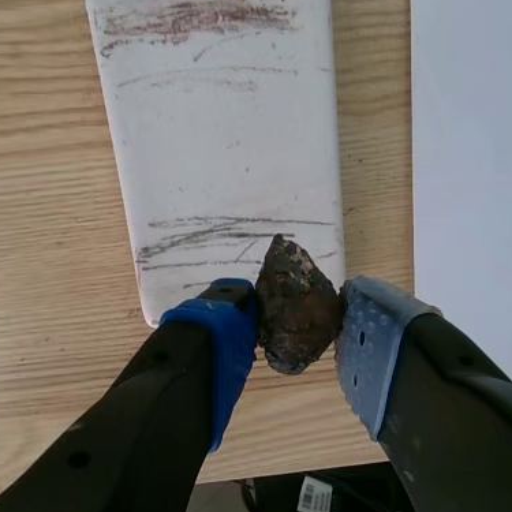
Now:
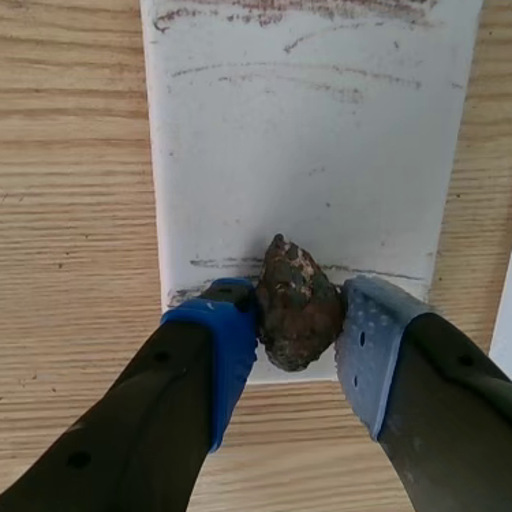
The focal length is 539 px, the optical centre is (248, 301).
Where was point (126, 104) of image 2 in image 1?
[95, 115]
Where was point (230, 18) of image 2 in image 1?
[151, 42]
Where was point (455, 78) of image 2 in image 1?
[322, 64]
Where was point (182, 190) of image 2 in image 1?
[135, 169]
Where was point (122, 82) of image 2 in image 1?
[90, 100]
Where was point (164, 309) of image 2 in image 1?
[135, 266]
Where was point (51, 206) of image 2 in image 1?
[49, 198]
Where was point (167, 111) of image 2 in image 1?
[117, 111]
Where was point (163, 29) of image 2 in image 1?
[107, 55]
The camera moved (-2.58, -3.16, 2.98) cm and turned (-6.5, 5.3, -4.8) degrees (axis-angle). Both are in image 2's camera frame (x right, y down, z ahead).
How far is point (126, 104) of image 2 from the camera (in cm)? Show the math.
In image 1: (95, 115)
Lens distortion: small
Without the rotation = (95, 115) rotated by (6.5, -5.3, 4.8) degrees = (51, 21)
Disparity in y = 21 - 104 = -83 px
Pixels from centre = 21 - 301 = -280 px
Depth = (focal length × move down - pixels from centre × move ahead) / disparity = (539 × (-3.16) - (-280) × 2.98) / (-83) = (-1703.24 - (-834.4)) / (-83) = -868.84 / (-83) = 10.5 cm
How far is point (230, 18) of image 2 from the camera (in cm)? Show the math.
In image 1: (151, 42)
Lens distortion: small
Without the rotation = (151, 42) rotated by (6.5, -5.3, 4.8) degrees = (117, -55)
Disparity in x = 117 - 230 = -113 px
Pixels from centre = 117 - 248 = -131 px
Depth = (focal length × move right - pixels from centre × move ahead) / disparity = (539 × (-2.58) - (-131) × 2.98) / (-113) = (-1390.62 - (-390.38)) / (-113) = -1000.24 / (-113) = 8.9 cm
